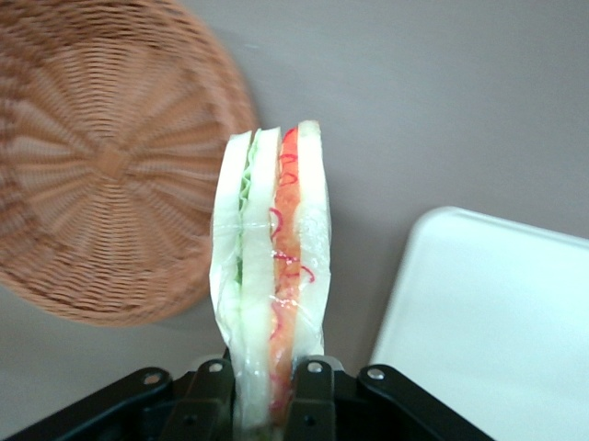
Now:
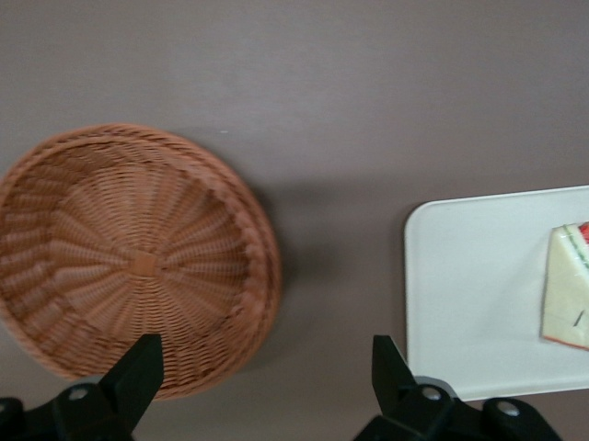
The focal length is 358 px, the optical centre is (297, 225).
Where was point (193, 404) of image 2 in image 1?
[110, 344]
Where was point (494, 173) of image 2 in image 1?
[542, 201]
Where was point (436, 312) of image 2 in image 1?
[417, 342]
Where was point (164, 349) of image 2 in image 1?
[99, 268]
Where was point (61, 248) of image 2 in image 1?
[28, 112]
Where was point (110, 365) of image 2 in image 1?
[33, 262]
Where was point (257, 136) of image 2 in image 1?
[285, 62]
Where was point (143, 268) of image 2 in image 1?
[108, 167]
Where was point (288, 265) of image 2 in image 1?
hidden
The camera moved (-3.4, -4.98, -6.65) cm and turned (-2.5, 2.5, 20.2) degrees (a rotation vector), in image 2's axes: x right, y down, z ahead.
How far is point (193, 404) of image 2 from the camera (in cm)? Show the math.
Same point in image 1: (110, 344)
Lens distortion: small
Corrected for the turn = (110, 344) rotated by (2.5, -2.5, -20.2) degrees = (144, 389)
Shift in x = 144 - 193 = -49 px
Pixels from centre = 144 - 297 = -153 px
Depth = (focal length × move right - pixels from centre × move ahead) / shift = (358 × (-3.4) - (-153) × (-6.65)) / (-49) = (-1217.2 - 1017.45) / (-49) = -2234.65 / (-49) = 45.6 cm
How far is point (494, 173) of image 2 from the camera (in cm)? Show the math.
Same point in image 1: (542, 201)
Lens distortion: small
Corrected for the turn = (542, 201) rotated by (2.5, -2.5, -20.2) degrees = (497, 107)
Shift in y = 107 - 173 = -66 px
Pixels from centre = 107 - 225 = -118 px
Depth = (focal length × move down - pixels from centre × move ahead) / shift = (358 × (-4.98) - (-118) × (-6.65)) / (-66) = (-1782.84 - 784.7) / (-66) = -2567.54 / (-66) = 38.9 cm
